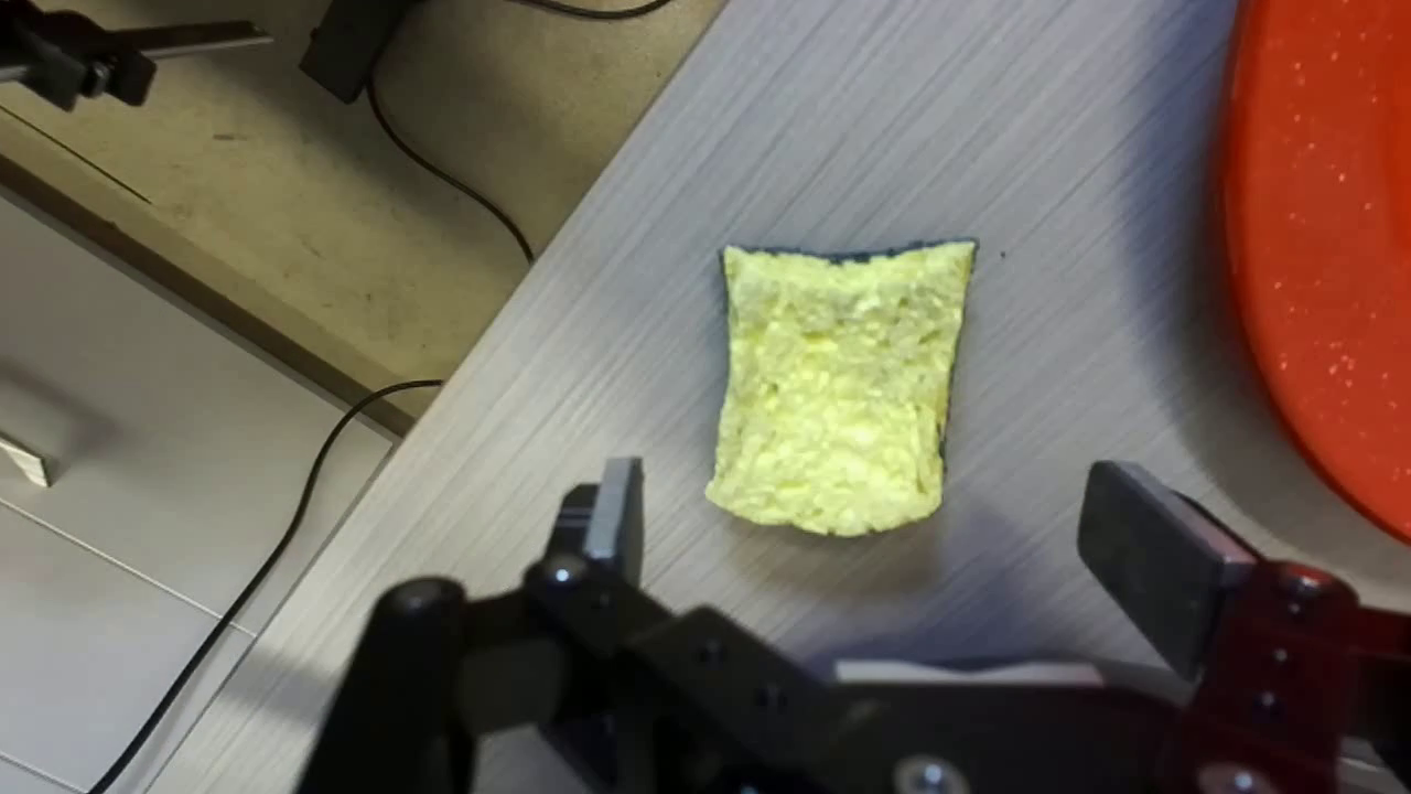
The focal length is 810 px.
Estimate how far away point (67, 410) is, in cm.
88.5
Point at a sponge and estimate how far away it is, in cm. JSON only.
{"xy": [844, 321], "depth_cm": 16.7}
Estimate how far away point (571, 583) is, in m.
0.11
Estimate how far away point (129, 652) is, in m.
0.75
